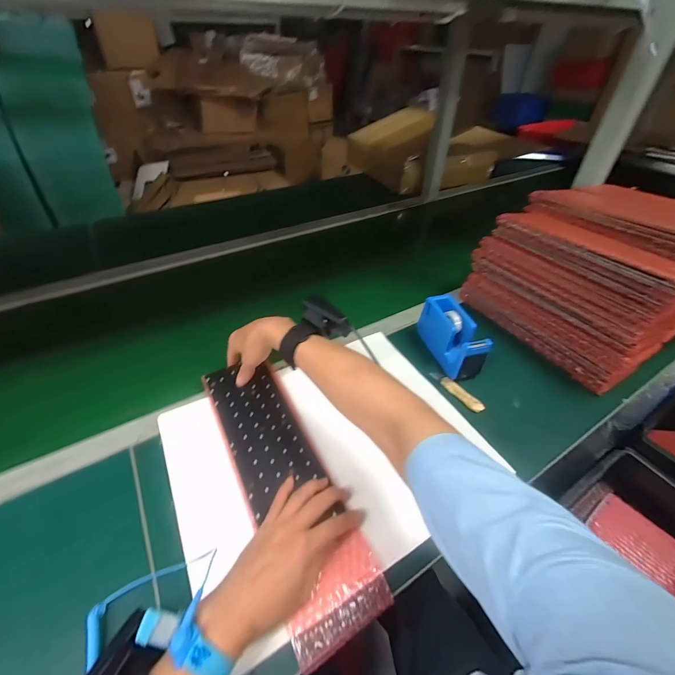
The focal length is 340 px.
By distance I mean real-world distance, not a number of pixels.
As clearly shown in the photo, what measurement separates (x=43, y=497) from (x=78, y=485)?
3.4 centimetres

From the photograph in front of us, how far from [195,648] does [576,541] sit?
0.29 meters

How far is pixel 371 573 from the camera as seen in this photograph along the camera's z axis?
0.36m

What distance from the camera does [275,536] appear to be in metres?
0.35

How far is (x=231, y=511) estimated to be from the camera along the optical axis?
1.314ft

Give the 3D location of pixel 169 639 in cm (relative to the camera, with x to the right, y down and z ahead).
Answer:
(-13.5, 23.9, 28.2)

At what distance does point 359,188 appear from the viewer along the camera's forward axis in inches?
66.79

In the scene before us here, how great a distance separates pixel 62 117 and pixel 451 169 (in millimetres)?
2153

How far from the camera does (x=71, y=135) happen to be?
185.6 centimetres

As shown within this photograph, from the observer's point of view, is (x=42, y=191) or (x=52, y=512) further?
(x=42, y=191)

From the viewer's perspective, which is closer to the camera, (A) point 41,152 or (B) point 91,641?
(B) point 91,641

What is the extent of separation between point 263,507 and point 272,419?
113mm

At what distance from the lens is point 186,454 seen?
447mm

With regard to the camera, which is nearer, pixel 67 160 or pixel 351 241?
pixel 351 241

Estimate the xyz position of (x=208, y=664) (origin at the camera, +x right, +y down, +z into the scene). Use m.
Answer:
(-0.099, 0.248, 0.273)

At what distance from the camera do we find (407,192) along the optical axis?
3.798 feet

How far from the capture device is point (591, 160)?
735mm

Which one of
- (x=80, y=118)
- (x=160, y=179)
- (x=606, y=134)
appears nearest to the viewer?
(x=606, y=134)

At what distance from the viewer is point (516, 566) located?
21.2cm

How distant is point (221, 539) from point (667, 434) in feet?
4.14

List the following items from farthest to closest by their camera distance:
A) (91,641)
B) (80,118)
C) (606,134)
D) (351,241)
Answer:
(80,118), (351,241), (606,134), (91,641)

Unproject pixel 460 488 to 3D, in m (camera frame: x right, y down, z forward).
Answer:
(0.086, 0.106, 0.252)

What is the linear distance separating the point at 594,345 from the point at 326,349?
44.0cm
